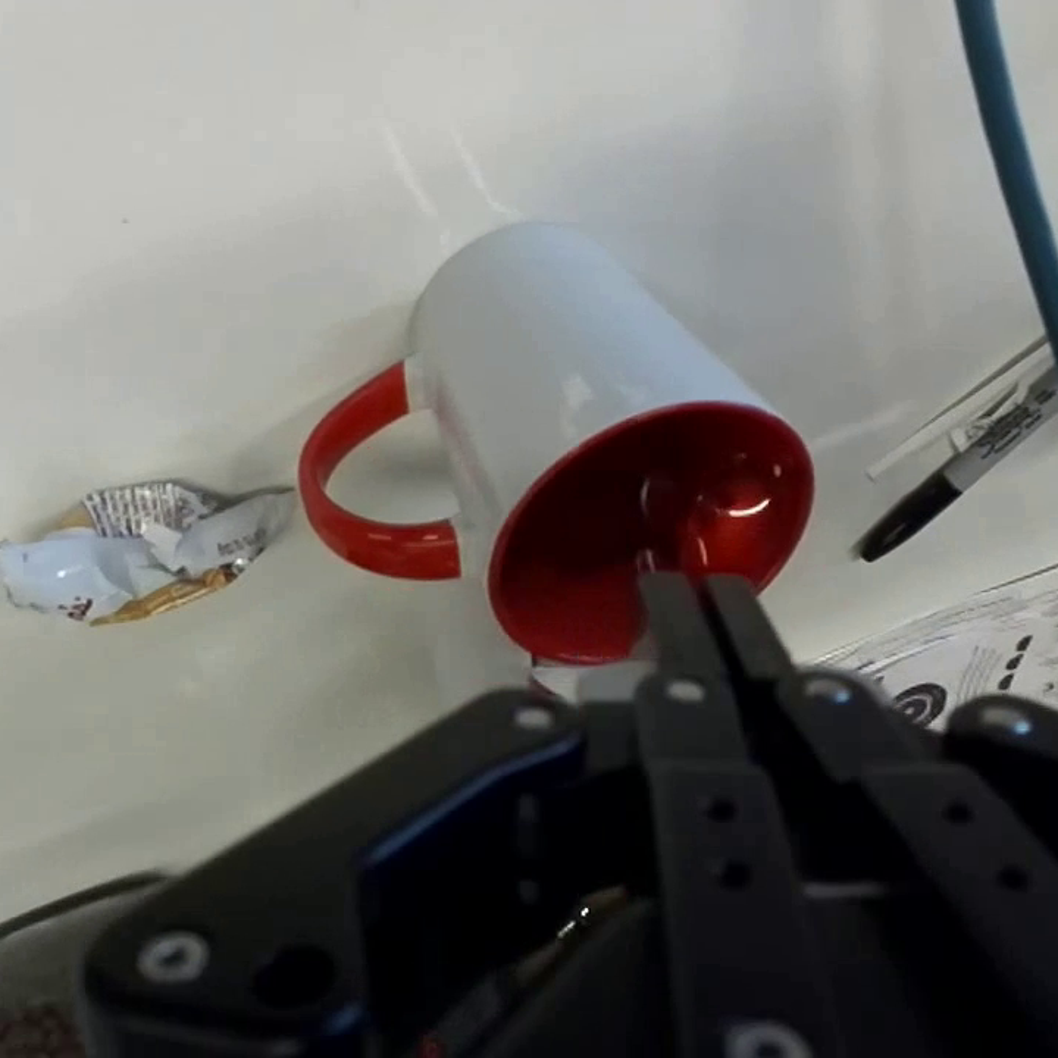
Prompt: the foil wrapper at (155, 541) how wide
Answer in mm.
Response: Just about 41 mm.

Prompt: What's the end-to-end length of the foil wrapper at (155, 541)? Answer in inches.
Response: It comes to about 3 in.

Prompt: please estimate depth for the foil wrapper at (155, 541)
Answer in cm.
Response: Roughly 32 cm.

